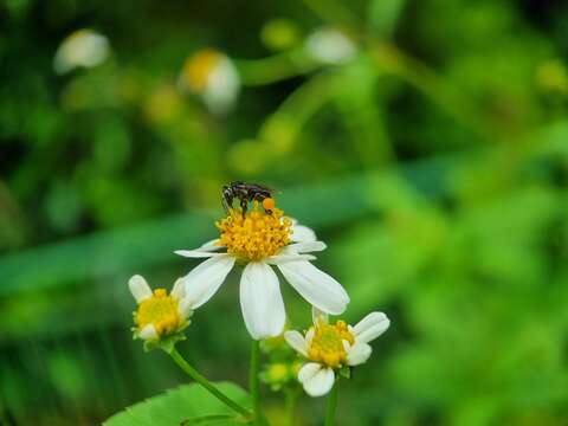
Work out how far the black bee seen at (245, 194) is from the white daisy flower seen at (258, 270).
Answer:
14 mm
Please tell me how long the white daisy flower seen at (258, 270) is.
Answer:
21 mm
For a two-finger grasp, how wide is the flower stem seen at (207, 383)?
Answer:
1 mm
